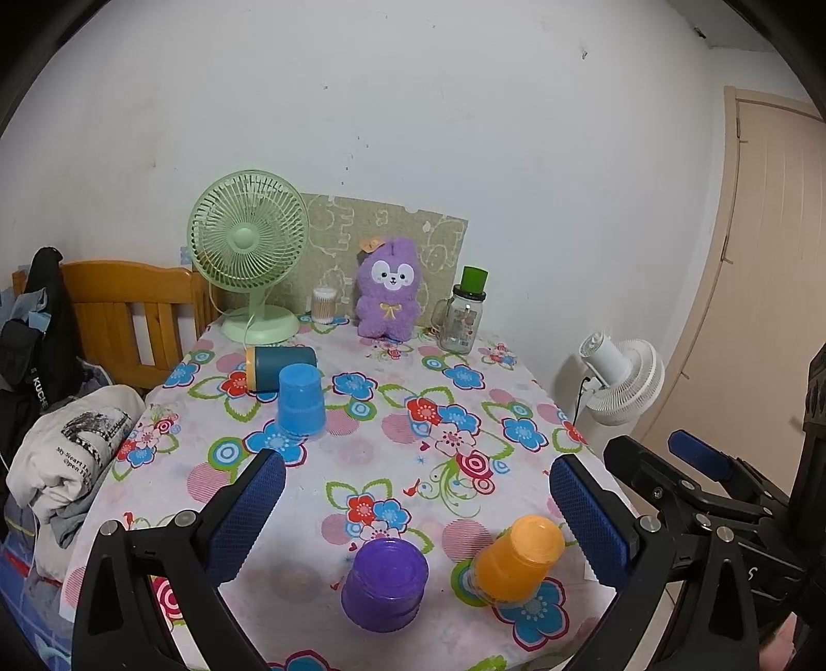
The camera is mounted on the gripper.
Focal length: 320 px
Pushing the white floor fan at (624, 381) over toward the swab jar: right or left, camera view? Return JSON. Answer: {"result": "left"}
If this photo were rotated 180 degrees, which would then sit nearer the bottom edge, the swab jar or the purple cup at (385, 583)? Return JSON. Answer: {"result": "the swab jar"}
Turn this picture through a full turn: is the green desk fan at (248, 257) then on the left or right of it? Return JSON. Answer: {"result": "left"}
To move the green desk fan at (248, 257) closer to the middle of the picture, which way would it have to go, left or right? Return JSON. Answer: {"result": "right"}
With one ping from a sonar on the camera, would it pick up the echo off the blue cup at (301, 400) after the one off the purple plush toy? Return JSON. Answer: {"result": "no"}
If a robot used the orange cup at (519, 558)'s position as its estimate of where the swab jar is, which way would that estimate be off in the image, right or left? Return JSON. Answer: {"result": "right"}
